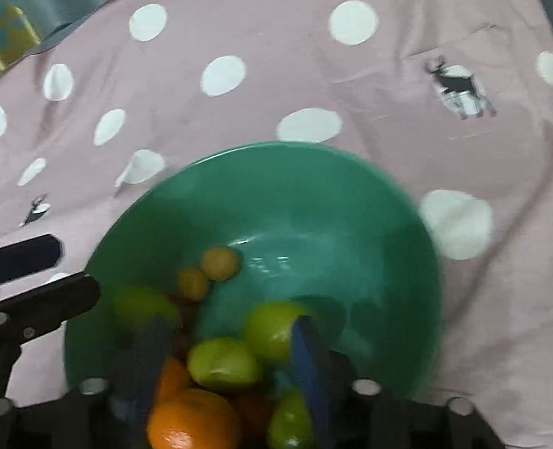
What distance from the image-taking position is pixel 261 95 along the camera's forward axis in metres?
0.40

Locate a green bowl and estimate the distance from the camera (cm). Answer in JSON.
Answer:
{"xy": [386, 223], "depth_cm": 18.2}

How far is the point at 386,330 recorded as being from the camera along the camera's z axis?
0.18 meters

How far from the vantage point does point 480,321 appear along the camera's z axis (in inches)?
6.93

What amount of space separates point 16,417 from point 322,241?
0.20 m

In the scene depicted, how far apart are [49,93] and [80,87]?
0.07 metres

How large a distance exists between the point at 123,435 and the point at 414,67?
430 millimetres

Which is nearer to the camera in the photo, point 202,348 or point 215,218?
point 202,348

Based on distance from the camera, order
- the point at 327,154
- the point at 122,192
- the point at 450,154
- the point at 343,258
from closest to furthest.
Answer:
the point at 327,154 → the point at 343,258 → the point at 450,154 → the point at 122,192

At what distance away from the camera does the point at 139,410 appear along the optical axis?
0.07m

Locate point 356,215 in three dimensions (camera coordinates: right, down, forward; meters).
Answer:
(0.050, -0.006, 0.203)

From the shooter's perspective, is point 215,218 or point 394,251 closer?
point 394,251

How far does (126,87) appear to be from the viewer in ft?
1.54

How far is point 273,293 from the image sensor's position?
0.23 metres

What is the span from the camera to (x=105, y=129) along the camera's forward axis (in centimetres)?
46.3

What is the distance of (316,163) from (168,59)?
1.269 feet

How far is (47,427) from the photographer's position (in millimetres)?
53

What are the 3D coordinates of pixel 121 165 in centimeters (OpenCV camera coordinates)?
(-19.7, -7.8, 38.7)
